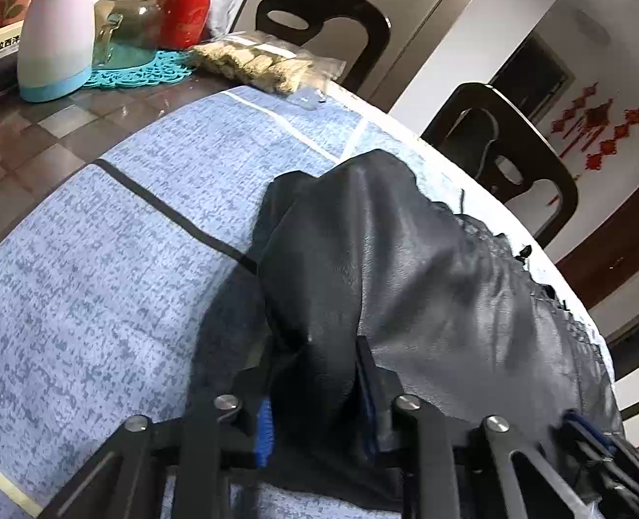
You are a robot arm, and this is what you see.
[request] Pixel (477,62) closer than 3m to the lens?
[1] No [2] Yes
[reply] 2
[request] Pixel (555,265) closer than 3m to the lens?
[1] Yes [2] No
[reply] 1
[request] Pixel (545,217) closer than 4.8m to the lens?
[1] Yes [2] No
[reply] 1
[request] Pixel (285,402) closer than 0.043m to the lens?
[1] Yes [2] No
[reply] 2
